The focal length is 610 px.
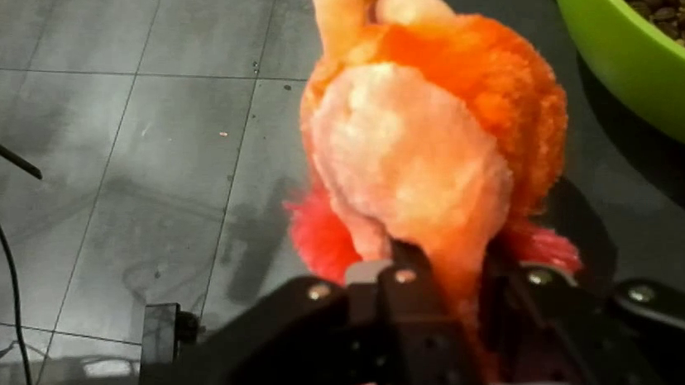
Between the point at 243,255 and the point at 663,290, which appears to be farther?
the point at 243,255

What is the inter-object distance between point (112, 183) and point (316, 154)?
4.191ft

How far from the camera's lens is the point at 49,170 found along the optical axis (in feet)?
4.476

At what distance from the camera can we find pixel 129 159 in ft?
4.420

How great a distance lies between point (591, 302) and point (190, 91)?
53.57 inches

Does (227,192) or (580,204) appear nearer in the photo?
(580,204)

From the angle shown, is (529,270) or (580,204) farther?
(580,204)

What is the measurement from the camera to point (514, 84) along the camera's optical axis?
0.144 m

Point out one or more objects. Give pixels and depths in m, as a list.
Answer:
- toy [409, 148]: 0.139 m

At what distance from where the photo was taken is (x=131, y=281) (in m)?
1.235

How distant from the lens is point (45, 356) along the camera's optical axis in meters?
1.201

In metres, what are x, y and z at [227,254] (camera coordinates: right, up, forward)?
(-0.234, -0.126, 1.233)

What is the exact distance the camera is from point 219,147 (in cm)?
133.0

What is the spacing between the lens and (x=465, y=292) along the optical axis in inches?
5.47

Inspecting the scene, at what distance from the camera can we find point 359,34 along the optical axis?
163mm

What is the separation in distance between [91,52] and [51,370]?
0.754 m

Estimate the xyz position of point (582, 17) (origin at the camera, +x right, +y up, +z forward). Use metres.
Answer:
(0.083, 0.061, 0.211)
